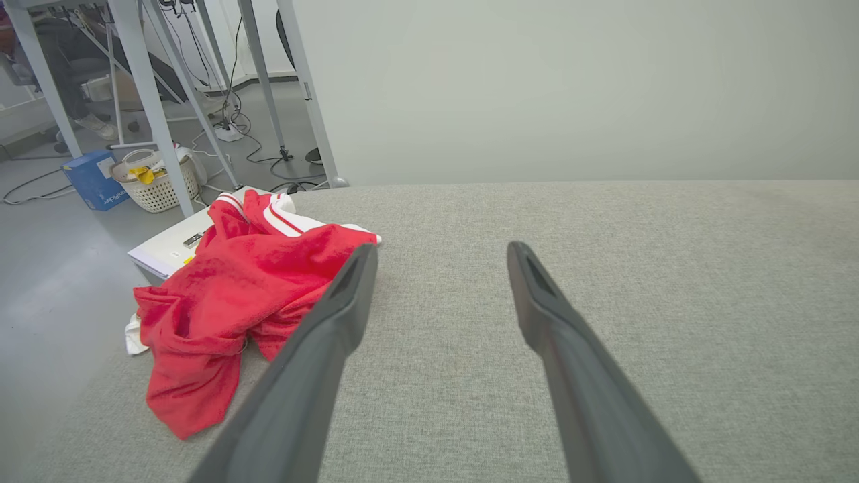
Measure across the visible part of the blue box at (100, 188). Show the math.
Real size: about 19.4 cm
Opposite edges: (83, 154), (110, 207)
Size in pixels = sqrt((110 - 83)^2 + (207 - 154)^2) = 59 px
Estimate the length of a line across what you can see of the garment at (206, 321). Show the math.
Real size: about 17.1 cm
Opposite edges: (146, 391), (298, 216)
Size in pixels = sqrt((298 - 146)^2 + (391 - 216)^2) = 232 px
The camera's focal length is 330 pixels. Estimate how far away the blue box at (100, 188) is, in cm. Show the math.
Depth = focal length * real size / size in pixels = 330 * 19.4 / 59 = 108.5 cm
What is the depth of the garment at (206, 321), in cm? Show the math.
Depth = focal length * real size / size in pixels = 330 * 17.1 / 232 = 24.3 cm
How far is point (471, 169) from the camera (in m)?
0.652
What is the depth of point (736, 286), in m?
0.253
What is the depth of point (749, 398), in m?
0.188
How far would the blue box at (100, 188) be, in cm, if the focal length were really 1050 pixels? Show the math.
Depth = focal length * real size / size in pixels = 1050 * 19.4 / 59 = 345.3 cm
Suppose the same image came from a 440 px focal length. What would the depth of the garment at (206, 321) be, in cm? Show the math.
Depth = focal length * real size / size in pixels = 440 * 17.1 / 232 = 32.4 cm
